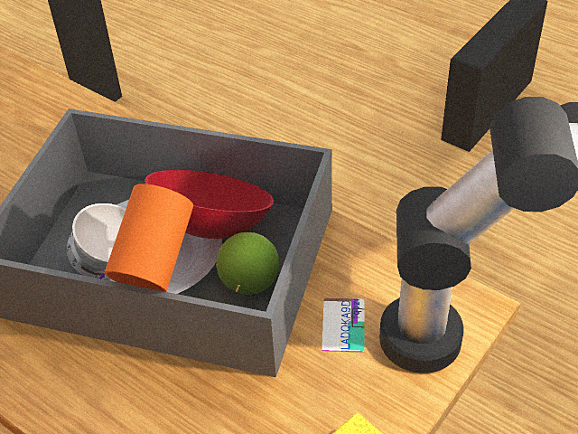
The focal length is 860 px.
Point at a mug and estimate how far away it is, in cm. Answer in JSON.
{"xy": [149, 237], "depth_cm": 99.7}
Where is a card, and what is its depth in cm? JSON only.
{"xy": [343, 325], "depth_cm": 112.8}
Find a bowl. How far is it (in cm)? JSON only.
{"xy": [218, 198], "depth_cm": 125.8}
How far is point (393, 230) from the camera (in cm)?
220.0
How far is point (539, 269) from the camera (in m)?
2.091
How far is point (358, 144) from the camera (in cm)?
243.3
